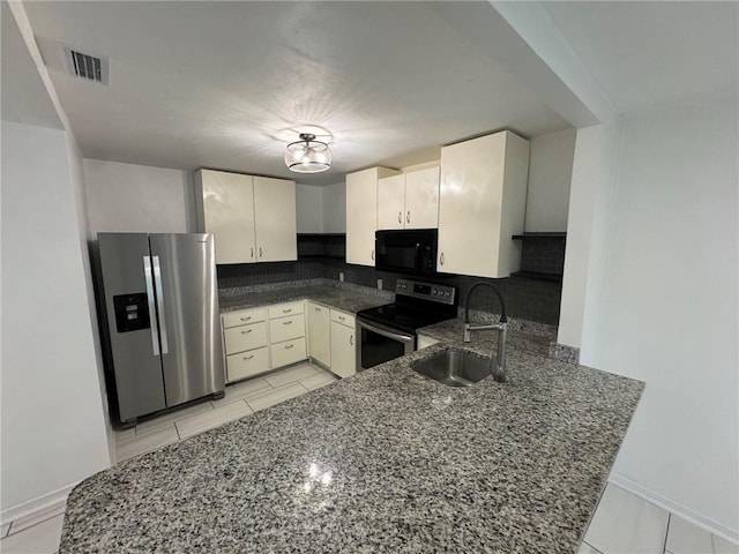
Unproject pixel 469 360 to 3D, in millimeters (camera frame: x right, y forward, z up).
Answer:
(627, 1848, -526)

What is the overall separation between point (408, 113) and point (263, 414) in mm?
1738

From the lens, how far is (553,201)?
2.08 m

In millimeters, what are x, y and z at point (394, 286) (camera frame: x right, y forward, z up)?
(283, 3354, -112)

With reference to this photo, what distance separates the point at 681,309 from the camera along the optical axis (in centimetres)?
165

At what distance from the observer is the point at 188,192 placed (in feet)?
10.8

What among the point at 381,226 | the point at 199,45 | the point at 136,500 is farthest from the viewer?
the point at 381,226

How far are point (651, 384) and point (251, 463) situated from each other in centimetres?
225

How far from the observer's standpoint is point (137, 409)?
254 centimetres

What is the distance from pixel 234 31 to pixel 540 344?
7.55ft

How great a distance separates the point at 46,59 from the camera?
119 centimetres

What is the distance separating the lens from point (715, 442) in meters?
1.61

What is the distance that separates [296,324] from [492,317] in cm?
222

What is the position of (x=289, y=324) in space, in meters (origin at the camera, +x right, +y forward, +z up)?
(-0.95, 3.50, -0.57)

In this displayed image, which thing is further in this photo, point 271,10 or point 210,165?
point 210,165

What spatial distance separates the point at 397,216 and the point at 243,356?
222 centimetres

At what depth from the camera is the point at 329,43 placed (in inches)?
43.7

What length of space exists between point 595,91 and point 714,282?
1182 millimetres

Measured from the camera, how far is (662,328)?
1.72 metres

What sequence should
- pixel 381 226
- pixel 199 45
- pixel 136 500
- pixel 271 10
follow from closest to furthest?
pixel 136 500 → pixel 271 10 → pixel 199 45 → pixel 381 226

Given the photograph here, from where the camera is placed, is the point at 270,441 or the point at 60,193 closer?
the point at 270,441

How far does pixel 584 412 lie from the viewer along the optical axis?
4.03 ft

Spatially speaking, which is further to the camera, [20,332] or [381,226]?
[381,226]
